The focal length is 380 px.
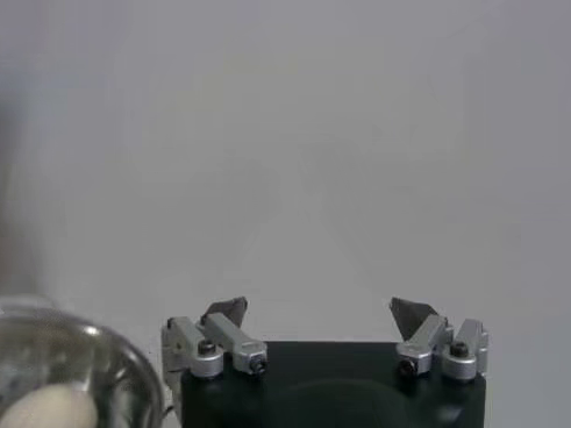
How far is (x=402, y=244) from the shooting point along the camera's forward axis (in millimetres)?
425

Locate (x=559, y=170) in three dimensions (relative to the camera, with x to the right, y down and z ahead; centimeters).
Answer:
(26.1, -4.1, 34.8)

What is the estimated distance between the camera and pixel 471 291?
0.381m

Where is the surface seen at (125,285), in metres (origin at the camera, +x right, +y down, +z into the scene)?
(-0.294, 0.131, 0.710)

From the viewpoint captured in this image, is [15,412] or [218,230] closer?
[15,412]

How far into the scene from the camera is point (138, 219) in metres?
0.699

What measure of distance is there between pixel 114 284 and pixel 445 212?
60.8cm

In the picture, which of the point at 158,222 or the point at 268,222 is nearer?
the point at 268,222

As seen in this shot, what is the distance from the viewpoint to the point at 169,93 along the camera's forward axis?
0.674 metres

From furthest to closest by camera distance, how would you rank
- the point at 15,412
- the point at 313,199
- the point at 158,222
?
the point at 158,222, the point at 313,199, the point at 15,412

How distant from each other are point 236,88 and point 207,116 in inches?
2.67

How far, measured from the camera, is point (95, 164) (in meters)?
0.789

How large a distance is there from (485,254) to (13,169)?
110.4cm

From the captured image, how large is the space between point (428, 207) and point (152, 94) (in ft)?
1.745

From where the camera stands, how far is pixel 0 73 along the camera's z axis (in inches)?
42.10

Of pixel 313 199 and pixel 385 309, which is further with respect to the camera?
pixel 313 199

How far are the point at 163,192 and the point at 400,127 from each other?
415mm

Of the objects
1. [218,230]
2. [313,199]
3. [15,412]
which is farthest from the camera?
[218,230]

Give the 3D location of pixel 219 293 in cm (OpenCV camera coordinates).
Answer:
(-9.9, 12.0, 57.6)

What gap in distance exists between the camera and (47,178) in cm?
89.9

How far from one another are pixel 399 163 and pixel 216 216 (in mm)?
288

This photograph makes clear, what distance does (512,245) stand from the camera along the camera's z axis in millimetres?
363

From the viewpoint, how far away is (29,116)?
96.5 cm
